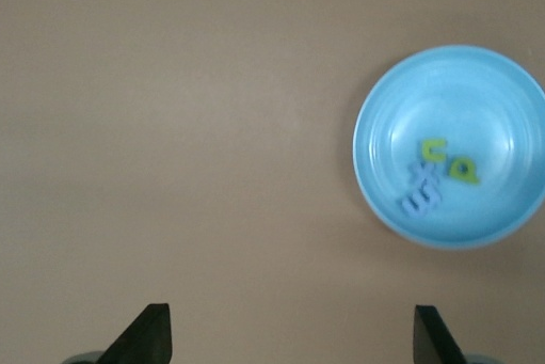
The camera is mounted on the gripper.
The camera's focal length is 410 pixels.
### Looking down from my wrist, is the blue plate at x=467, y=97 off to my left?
no

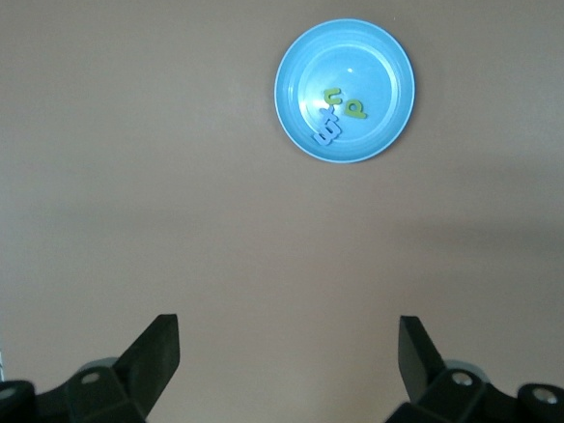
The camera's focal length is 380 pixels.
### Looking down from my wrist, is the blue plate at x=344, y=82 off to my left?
no

